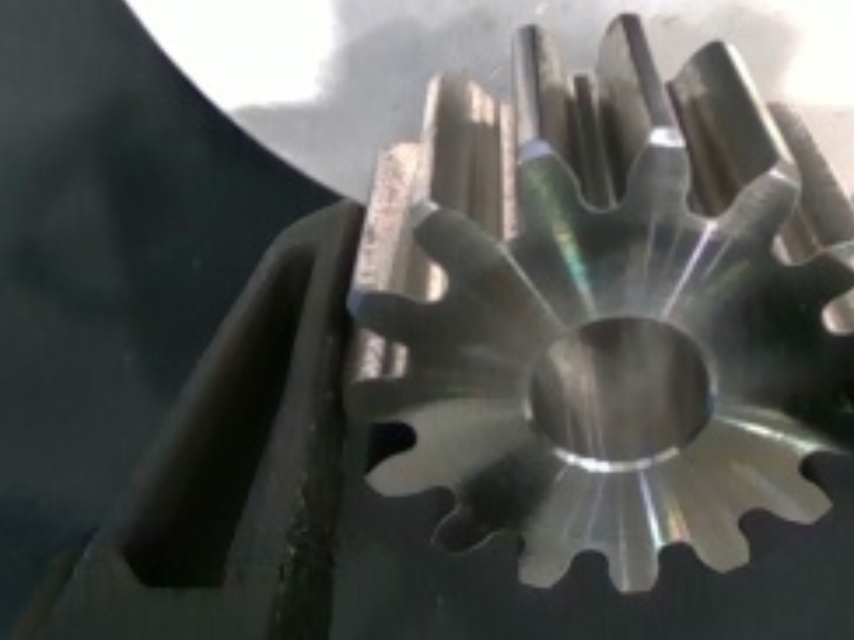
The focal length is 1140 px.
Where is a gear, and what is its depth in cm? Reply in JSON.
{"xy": [624, 309], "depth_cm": 9.9}
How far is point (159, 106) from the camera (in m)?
0.152
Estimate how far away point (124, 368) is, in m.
0.173
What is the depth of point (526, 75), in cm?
10.6
